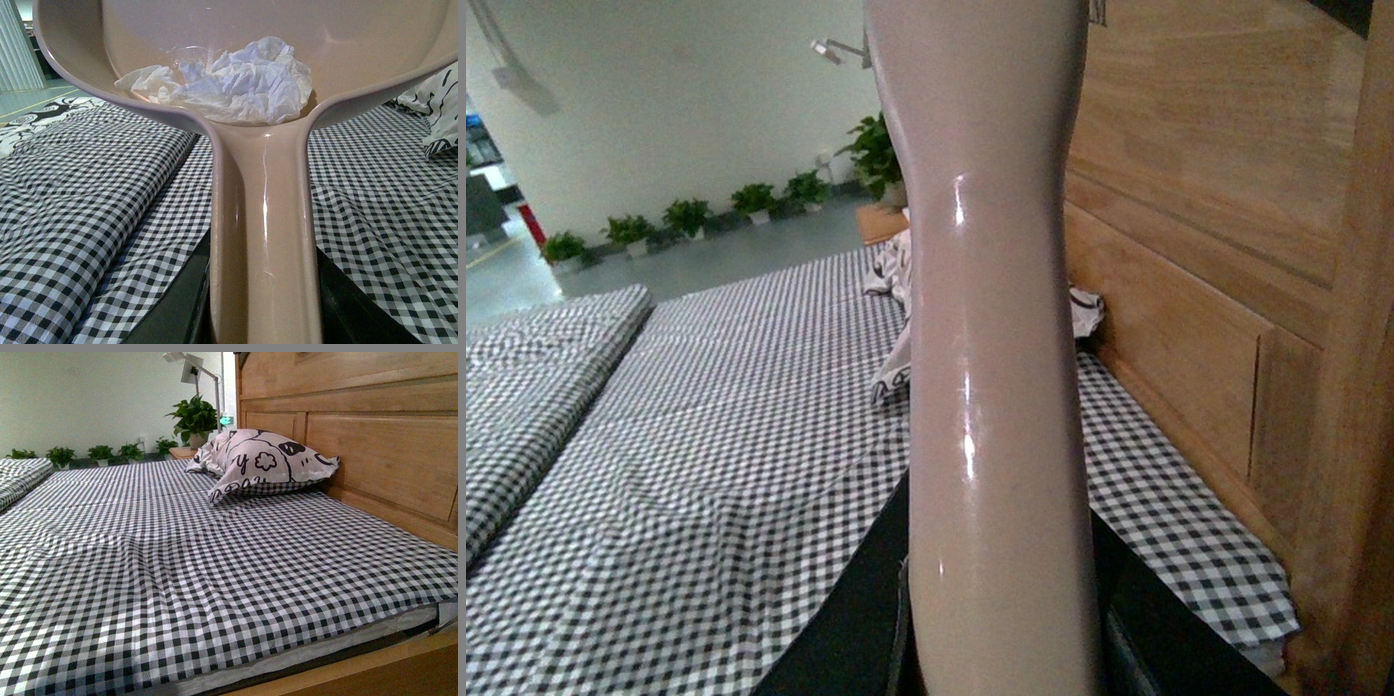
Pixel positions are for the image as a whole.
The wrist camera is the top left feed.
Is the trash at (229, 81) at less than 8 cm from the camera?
no
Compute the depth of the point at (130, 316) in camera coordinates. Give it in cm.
38.1
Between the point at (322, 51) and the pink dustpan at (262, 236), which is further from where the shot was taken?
point at (322, 51)
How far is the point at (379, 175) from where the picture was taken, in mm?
674
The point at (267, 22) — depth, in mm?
170
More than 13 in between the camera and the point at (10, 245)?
yes
